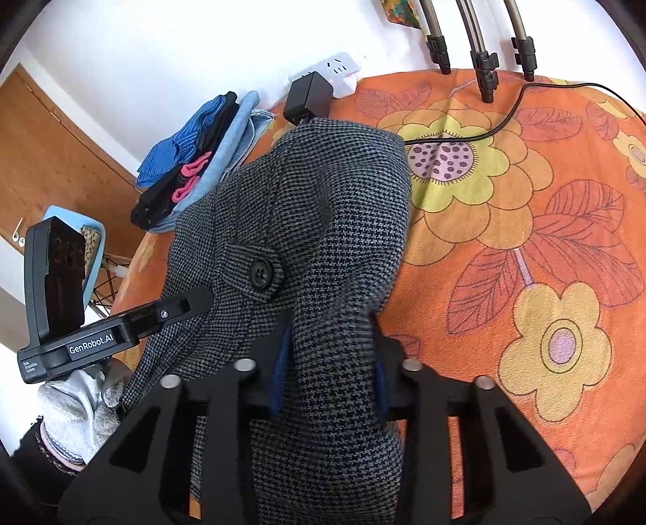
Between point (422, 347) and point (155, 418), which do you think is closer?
point (155, 418)

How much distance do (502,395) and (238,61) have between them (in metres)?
0.511

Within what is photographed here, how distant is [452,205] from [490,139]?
7.5cm

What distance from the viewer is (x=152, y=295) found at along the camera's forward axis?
0.295 m

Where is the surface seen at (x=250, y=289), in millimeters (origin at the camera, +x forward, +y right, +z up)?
(144, -44, -21)

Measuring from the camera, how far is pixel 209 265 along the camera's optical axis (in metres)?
0.166

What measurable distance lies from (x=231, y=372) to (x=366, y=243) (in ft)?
0.252

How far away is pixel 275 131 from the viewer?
0.323 metres

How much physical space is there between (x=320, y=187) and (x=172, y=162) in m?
0.344

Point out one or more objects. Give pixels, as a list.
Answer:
- orange flowered cover [545, 242]

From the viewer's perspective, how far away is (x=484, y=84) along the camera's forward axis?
0.142 metres

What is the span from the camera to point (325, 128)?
0.445ft

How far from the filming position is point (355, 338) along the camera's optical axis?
85mm

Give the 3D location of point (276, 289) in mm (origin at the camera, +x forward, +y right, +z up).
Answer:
(133, -26, -19)

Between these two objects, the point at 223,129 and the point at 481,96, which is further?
the point at 223,129

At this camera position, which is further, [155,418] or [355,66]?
[355,66]

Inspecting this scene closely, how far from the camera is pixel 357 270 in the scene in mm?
106

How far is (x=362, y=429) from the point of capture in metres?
0.068
